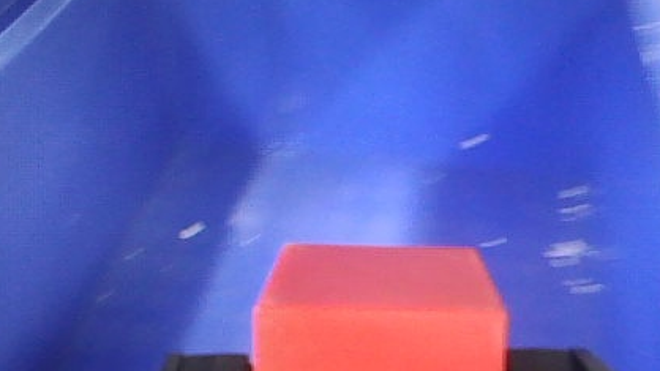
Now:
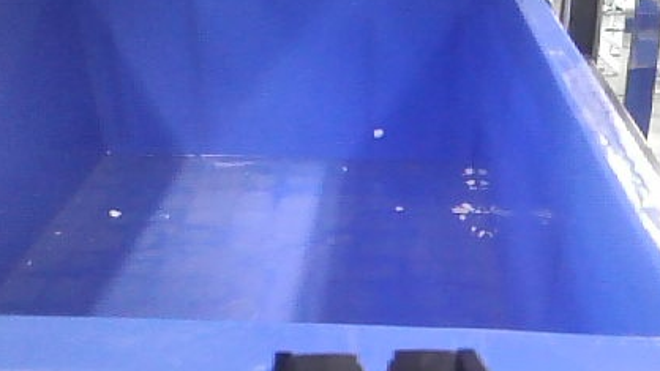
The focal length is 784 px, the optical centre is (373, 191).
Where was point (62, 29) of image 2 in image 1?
[134, 29]
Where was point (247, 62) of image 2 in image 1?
[333, 61]
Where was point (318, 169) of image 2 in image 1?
[407, 177]
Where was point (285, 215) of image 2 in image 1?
[370, 245]
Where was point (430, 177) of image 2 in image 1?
[529, 197]
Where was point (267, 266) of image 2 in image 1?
hidden
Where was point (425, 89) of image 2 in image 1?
[532, 99]
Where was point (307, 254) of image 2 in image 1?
hidden
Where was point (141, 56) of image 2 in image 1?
[218, 49]
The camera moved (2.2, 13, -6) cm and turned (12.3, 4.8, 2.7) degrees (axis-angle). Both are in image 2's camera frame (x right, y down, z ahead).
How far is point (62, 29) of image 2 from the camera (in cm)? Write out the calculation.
Same point in image 1: (134, 29)
Lens distortion: small
Corrected for the turn = (134, 29) rotated by (-12.3, -4.8, -2.7) degrees = (62, 210)
Shift in y = 210 - 29 = 181 px
Pixels from centre = 210 - 191 = 19 px
Depth = (focal length · move down - pixels from centre · move ahead) / shift = (784 · 13 - 19 · (-6)) / 181 = (10192 - (-114)) / 181 = 10306 / 181 = 56.9 cm
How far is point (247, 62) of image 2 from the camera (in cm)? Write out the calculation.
Same point in image 1: (333, 61)
Lens distortion: small
Corrected for the turn = (333, 61) rotated by (-12.3, -4.8, -2.7) degrees = (265, 234)
Shift in y = 234 - 62 = 172 px
Pixels from centre = 234 - 191 = 43 px
Depth = (focal length · move down - pixels from centre · move ahead) / shift = (784 · 13 - 43 · (-6)) / 172 = (10192 - (-258)) / 172 = 10450 / 172 = 60.8 cm
